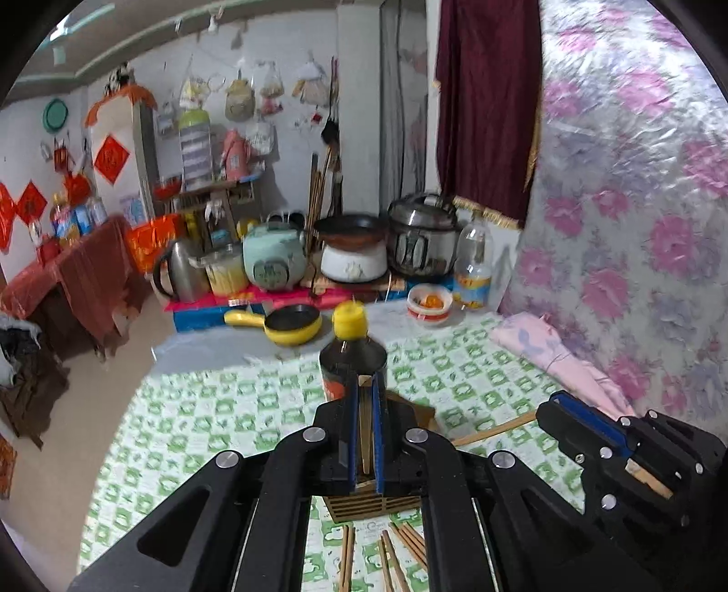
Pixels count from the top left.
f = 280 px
[request] Suppose a robot drags the pink cloth at (527, 336) a little to the right. Relative to the image, is that away from the centre or toward the centre?
[reply] away from the centre
[request] Once the picture is rotated 180 degrees, which would have the smaller top-origin y pixel value, the yellow cap at (350, 317) or the rice cooker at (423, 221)?
[reply] the yellow cap
[request] If the pink cloth at (527, 336) were pushed sideways toward the image's nearest edge, would it go right or left?
[reply] right
